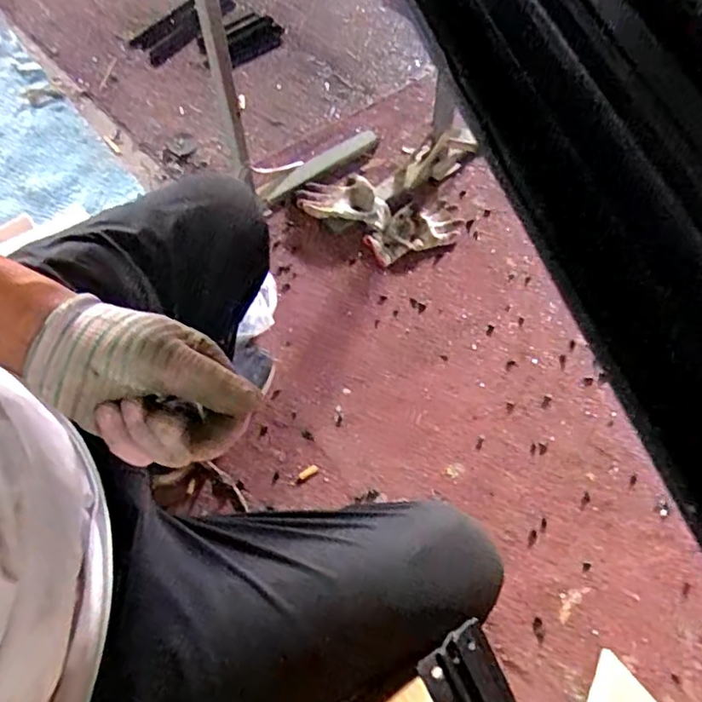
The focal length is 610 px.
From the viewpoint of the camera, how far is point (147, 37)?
61.19 inches

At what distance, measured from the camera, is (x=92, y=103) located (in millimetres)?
1425

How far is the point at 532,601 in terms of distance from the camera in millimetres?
928

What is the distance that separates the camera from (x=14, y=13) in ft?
5.18

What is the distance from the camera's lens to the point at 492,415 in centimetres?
105.9

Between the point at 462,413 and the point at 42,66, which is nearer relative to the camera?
the point at 462,413

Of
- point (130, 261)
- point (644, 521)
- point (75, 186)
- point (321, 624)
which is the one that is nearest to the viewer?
point (321, 624)

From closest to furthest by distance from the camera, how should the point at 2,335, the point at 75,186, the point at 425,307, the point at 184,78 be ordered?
the point at 2,335 → the point at 425,307 → the point at 75,186 → the point at 184,78

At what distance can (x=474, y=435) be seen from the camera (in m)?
1.04

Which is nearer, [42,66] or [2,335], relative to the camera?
[2,335]

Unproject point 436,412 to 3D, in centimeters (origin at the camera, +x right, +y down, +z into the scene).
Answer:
(14.8, 10.6, 105.5)

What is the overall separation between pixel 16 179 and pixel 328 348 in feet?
2.62

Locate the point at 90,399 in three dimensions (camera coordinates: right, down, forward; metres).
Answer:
(-0.157, 0.029, 0.368)

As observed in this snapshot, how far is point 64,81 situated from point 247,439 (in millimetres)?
1042

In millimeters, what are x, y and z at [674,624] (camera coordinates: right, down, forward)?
(485, 409, 917)

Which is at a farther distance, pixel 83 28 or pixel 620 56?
pixel 83 28

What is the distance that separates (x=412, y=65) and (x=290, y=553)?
1.30 meters

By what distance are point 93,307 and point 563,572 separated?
83.8 centimetres

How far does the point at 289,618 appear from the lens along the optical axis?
16.79 inches

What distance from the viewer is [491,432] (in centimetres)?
104.2

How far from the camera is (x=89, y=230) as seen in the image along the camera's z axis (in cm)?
57.3

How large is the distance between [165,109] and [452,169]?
0.67 metres

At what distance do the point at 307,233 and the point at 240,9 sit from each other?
2.523 ft
